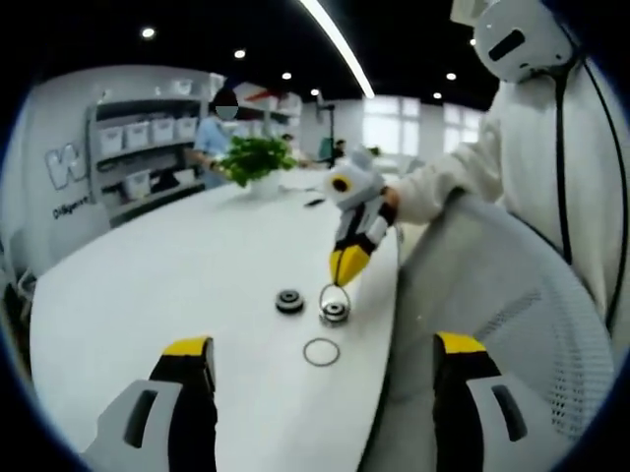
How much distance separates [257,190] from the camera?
0.925m

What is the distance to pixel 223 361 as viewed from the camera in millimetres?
208

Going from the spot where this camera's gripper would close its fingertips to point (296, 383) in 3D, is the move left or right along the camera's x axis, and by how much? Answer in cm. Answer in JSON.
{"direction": "left", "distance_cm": 2.9}

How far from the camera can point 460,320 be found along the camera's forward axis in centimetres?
17.4

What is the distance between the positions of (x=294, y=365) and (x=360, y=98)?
5.636m

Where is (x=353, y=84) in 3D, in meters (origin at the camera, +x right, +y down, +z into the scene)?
(0.859, -3.985, 4.163)

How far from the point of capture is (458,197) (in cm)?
30.9

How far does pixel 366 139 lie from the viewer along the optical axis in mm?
4644

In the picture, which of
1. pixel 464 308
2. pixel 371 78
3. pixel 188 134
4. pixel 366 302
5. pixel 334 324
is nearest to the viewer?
pixel 464 308

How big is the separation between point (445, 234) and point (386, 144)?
5017 millimetres

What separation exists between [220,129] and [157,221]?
110.9cm

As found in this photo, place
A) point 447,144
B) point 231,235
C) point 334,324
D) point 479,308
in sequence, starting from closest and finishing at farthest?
point 479,308 < point 334,324 < point 231,235 < point 447,144

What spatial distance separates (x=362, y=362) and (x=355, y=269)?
0.113m

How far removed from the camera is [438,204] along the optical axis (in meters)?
0.327

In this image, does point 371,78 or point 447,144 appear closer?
point 371,78

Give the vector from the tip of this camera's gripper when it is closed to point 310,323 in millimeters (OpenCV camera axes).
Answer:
(-17, 56, 162)

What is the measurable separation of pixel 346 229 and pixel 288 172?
1618mm

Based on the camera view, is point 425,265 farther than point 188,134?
No

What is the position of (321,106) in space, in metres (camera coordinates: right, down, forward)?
(0.017, -1.494, 1.980)

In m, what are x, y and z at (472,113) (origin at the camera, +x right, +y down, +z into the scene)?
(3.739, -3.128, 3.366)

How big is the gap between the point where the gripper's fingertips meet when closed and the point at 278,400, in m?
0.129

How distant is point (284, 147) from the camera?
2.870ft

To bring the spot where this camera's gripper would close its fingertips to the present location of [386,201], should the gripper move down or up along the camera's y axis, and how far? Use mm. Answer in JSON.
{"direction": "up", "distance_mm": 113}

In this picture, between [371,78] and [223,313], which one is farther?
[371,78]

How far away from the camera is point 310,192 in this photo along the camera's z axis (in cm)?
103.9

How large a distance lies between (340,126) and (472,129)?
11.202 feet

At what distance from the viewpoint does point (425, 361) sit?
192 millimetres
